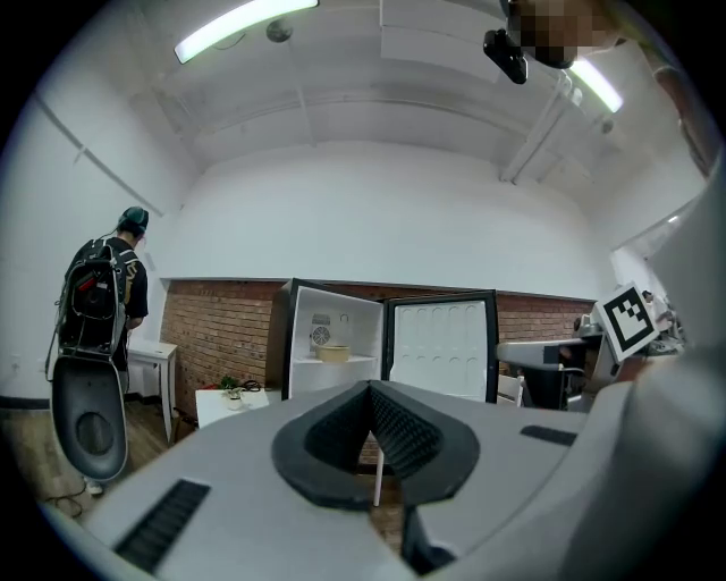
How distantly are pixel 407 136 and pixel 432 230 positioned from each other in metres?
1.205

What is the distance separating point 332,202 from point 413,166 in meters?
0.903

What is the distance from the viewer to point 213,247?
50.00 inches

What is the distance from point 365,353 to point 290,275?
0.808m

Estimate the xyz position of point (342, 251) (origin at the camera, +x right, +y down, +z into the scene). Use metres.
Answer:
(-0.162, -0.296, 1.226)

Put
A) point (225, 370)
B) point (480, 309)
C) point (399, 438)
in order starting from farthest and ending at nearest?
point (225, 370) → point (480, 309) → point (399, 438)

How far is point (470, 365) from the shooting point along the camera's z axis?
0.495 meters

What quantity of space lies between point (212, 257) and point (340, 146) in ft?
5.613

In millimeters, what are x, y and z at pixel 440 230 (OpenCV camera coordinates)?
(613, -488, 1262)

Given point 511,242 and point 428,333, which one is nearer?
point 428,333

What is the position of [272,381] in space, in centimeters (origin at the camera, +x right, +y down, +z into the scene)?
(-33.1, 32.8, 53.6)

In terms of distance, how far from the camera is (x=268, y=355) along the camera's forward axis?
2.123ft

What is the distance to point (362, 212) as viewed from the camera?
1299mm

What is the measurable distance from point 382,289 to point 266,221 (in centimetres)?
115.3

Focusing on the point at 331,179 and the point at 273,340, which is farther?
the point at 331,179

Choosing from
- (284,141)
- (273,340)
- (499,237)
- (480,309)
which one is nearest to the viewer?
(480,309)

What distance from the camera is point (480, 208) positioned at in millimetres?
1323

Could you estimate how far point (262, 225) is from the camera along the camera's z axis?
129.8 cm

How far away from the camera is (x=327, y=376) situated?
2.363 feet

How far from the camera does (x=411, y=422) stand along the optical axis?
6.3 cm

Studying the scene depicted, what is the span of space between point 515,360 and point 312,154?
216.7cm

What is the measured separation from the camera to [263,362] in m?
1.154

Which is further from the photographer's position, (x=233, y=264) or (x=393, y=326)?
(x=233, y=264)
